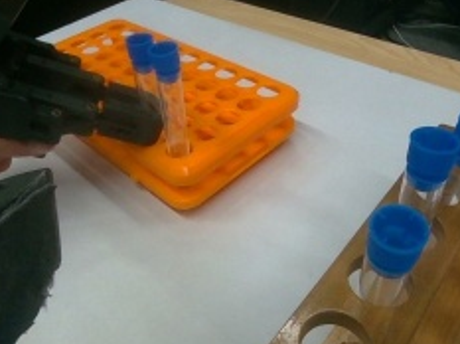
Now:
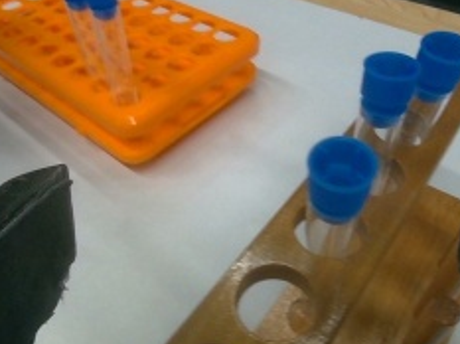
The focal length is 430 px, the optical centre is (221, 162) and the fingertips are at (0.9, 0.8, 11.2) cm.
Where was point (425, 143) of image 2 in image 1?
out of view
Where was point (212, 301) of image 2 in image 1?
[280, 341]
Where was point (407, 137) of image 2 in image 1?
[445, 195]
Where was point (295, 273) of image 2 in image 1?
[351, 320]
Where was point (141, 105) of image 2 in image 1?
[192, 156]
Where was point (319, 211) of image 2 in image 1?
[376, 267]
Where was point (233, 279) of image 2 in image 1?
[297, 324]
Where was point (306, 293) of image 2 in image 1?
[361, 338]
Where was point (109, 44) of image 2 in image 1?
[171, 104]
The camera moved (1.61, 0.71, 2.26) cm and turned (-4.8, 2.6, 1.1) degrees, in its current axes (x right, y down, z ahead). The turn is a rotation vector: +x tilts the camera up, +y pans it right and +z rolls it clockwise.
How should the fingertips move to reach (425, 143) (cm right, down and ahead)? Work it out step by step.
In image 1: out of view, so can't triangulate
Estimated depth ≈ 15.9 cm
Right of the camera = (x − centre x) × depth ÷ focal length = (425 − 221) × 15.9 ÷ 430 = 7.5 cm
Down from the camera = (y − centre y) × depth ÷ focal length = (143 − 162) × 15.9 ÷ 430 = -0.7 cm
Offset = (right, down, depth) − fingertips = (7.5, -0.7, 15.9) − (0.9, 0.8, 11.2) = (6.6, -1.5, 4.7) cm
Between the fingers? no
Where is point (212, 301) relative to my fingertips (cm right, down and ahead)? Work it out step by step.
In image 1: (280, 341)
Lens distortion: small
With the camera's turn undone = (280, 341) rotated by (4.8, -2.6, -1.1) degrees = (262, 298)
Disparity in x = 262 − 212 = 50 px
Pixels from centre = 262 − 221 = 41 px
Depth = (focal length × move right − pixels from centre × move ahead) ÷ disparity = (430 × 1.61 − 41 × 2.26) ÷ 50 = (692.3 − 92.66) ÷ 50 = 599.64 ÷ 50 = 12.0 cm
Right of the camera = (x − centre x) × depth ÷ focal length = (212 − 221) × 12.0 ÷ 430 = -0.3 cm
Down from the camera = (y − centre y) × depth ÷ focal length = (301 − 162) × 12.0 ÷ 430 = 3.9 cm
Offset = (right, down, depth) − fingertips = (-0.3, 3.9, 12.0) − (0.9, 0.8, 11.2) = (-1.2, 3.1, 0.8) cm
Between the fingers? no
